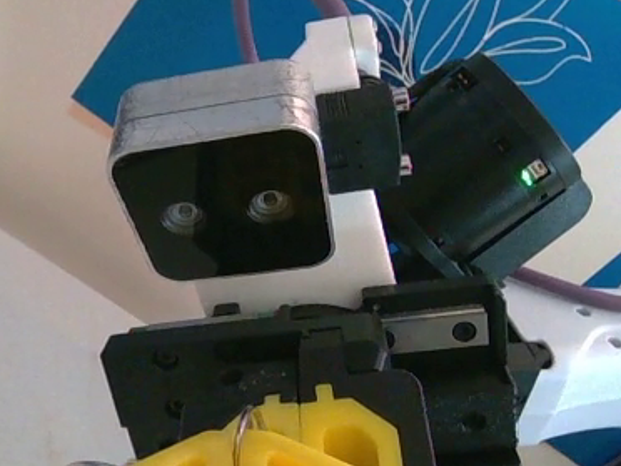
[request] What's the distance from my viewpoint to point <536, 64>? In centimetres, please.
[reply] 63.3 centimetres.
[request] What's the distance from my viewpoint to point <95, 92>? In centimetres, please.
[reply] 61.6 centimetres.
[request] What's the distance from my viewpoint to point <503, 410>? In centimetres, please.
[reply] 17.2 centimetres.
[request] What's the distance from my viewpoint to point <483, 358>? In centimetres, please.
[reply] 17.4 centimetres.
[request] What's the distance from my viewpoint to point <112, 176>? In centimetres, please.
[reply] 12.5 centimetres.
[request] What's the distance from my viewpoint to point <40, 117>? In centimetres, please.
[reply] 62.3 centimetres.
